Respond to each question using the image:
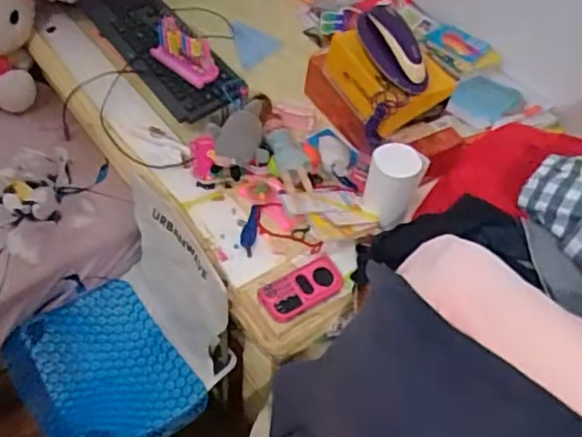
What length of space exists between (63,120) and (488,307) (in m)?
1.005

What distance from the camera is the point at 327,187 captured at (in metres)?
1.152

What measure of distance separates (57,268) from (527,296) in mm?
832

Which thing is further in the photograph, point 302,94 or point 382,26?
point 302,94

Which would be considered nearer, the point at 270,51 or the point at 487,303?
the point at 487,303

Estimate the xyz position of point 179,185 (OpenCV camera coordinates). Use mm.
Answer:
(-214, -63, 1156)

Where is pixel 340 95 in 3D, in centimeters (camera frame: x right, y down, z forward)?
(10.0, -25.2, 126.8)

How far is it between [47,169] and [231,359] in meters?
0.561

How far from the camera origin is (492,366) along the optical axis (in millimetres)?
760

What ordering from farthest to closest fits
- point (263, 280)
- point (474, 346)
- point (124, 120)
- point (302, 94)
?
point (302, 94), point (124, 120), point (263, 280), point (474, 346)

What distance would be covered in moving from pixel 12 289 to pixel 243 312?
465 millimetres

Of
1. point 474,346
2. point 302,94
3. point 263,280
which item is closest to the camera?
point 474,346

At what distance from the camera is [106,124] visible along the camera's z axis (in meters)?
1.252

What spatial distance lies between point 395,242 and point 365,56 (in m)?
0.360

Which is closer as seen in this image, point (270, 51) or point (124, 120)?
point (124, 120)

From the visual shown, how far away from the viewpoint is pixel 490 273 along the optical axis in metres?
0.818

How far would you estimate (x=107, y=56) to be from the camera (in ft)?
4.430

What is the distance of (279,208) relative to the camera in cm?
111.0

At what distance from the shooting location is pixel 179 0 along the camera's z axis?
159.0cm

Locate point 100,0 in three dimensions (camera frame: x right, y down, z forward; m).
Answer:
(-0.443, -0.508, 1.399)

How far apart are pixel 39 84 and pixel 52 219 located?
1.362 ft

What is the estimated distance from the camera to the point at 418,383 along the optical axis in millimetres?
817

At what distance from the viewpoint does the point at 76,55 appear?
4.537ft
